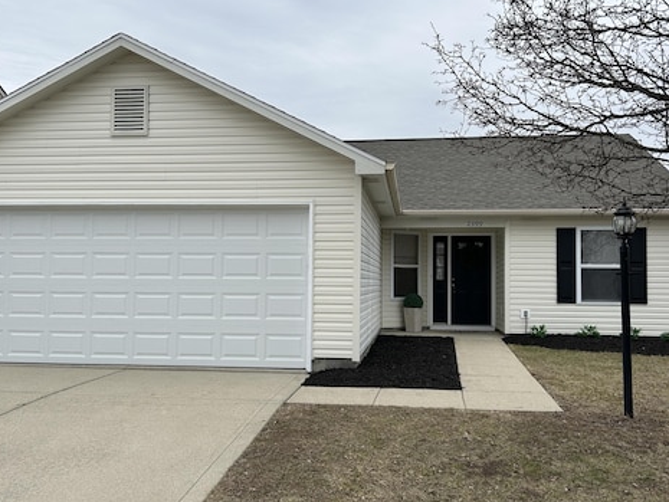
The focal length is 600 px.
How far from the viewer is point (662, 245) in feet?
42.2

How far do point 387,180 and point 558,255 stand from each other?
5.80m

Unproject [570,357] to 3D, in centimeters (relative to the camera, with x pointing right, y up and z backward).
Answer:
(395, -179, -1015)

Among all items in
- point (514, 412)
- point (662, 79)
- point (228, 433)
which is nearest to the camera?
point (662, 79)

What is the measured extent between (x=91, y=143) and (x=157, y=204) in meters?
1.35

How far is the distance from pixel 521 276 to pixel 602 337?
6.60 ft

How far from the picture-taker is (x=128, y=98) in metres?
8.56

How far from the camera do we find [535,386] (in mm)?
7578

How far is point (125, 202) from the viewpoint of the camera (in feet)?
27.9

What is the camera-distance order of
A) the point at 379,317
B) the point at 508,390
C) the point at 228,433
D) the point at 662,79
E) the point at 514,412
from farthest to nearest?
1. the point at 379,317
2. the point at 508,390
3. the point at 514,412
4. the point at 228,433
5. the point at 662,79

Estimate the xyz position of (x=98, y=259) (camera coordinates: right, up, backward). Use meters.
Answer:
(-3.46, -0.13, -8.64)

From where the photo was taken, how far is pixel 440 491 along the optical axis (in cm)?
404

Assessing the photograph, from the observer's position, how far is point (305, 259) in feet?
27.6

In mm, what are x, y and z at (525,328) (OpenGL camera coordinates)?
(4113, -1675, -13014)

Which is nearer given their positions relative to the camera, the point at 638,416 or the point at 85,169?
the point at 638,416

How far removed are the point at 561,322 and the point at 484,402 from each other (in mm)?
7119

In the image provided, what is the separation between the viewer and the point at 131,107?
8.55 meters

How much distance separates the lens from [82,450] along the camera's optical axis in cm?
471

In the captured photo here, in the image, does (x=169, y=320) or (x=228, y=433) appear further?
(x=169, y=320)

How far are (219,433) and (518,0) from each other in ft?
14.3

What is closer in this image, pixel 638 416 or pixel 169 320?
pixel 638 416

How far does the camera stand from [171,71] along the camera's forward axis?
8.37 metres

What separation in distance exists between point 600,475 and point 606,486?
0.72 ft
